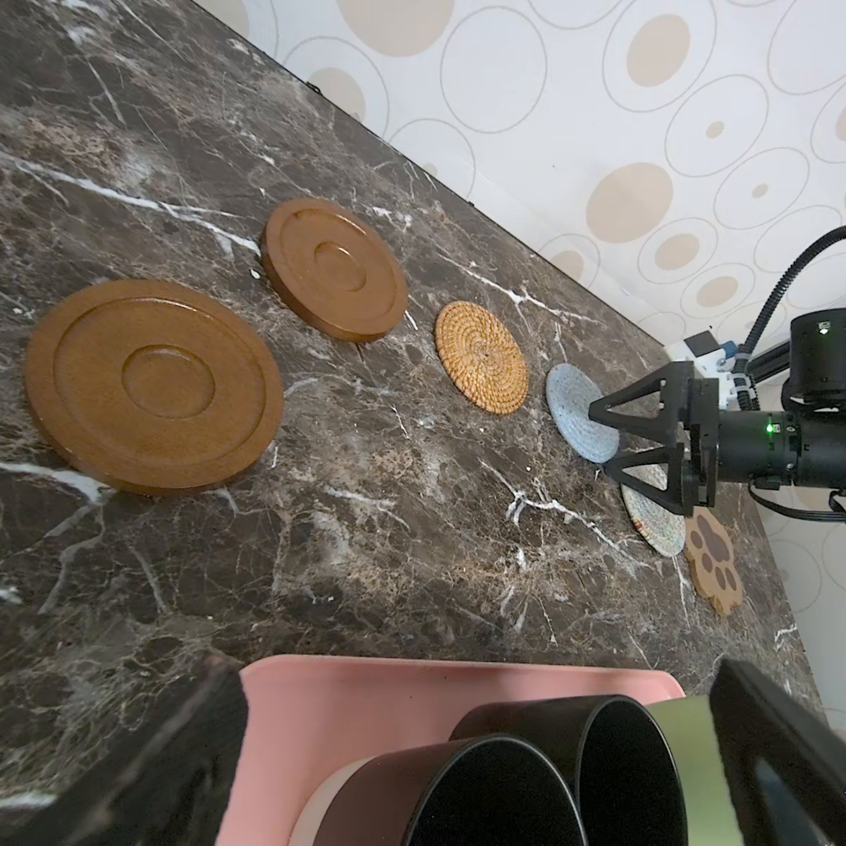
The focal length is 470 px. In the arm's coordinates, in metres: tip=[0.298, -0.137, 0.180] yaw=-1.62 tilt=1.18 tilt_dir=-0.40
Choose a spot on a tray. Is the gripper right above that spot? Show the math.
Tray: pixel (336, 712)
Going straight down, the gripper lands at: (214, 734)
Gap right in the image ≈ 0.053 m
Gap up in the image ≈ 0.010 m
Image right, in the arm's axes = (cos(yaw), sin(yaw)) = (cos(-1.62), sin(-1.62)) = (-0.049, -0.999)
Image up, in the arm's axes = (-sin(yaw), cos(yaw)) = (0.999, -0.049)
Move = gap right × image right + gap up × image up = 0.053 × (-0.049, -0.999) + 0.010 × (0.999, -0.049) = (0.007, -0.053) m
Target = tip + move = (0.298, -0.137) + (0.007, -0.053) = (0.305, -0.190) m
Length of the move = √(0.007² + (-0.053)²) = 0.053 m
Lined up (within 0.02 m)? 0.053 ≥ 0.02, so no
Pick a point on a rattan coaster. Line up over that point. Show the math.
Rattan coaster: pixel (477, 347)
Going straight down, the gripper lands at: (214, 734)
Gap right in the image ≈ 0.137 m
Gap up in the image ≈ 0.276 m
Image right, in the arm's axes = (cos(yaw), sin(yaw)) = (cos(-1.62), sin(-1.62)) = (-0.049, -0.999)
Image up, in the arm's axes = (-sin(yaw), cos(yaw)) = (0.999, -0.049)
Move = gap right × image right + gap up × image up = 0.137 × (-0.049, -0.999) + 0.276 × (0.999, -0.049) = (0.269, -0.150) m
Target = tip + move = (0.298, -0.137) + (0.269, -0.150) = (0.567, -0.287) m
Length of the move = √(0.269² + (-0.150)²) = 0.308 m
Lined up already (within 0.02 m)? 0.308 ≥ 0.02, so no
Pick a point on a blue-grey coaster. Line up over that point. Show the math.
Blue-grey coaster: pixel (571, 392)
Going straight down, the gripper lands at: (214, 734)
Gap right in the image ≈ 0.265 m
Gap up in the image ≈ 0.292 m
Image right, in the arm's axes = (cos(yaw), sin(yaw)) = (cos(-1.62), sin(-1.62)) = (-0.049, -0.999)
Image up, in the arm's axes = (-sin(yaw), cos(yaw)) = (0.999, -0.049)
Move = gap right × image right + gap up × image up = 0.265 × (-0.049, -0.999) + 0.292 × (0.999, -0.049) = (0.279, -0.279) m
Target = tip + move = (0.298, -0.137) + (0.279, -0.279) = (0.577, -0.416) m
Length of the move = √(0.279² + (-0.279)²) = 0.395 m
Lined up already (within 0.02 m)? 0.395 ≥ 0.02, so no
